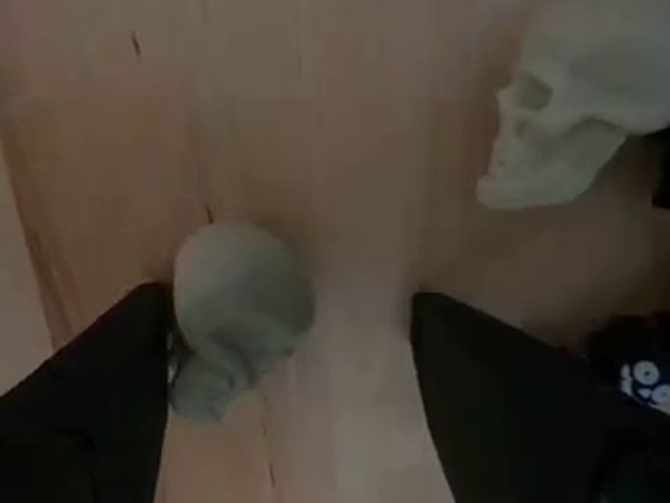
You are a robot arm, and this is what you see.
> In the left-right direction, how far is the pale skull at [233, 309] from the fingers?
left: 1.4 cm
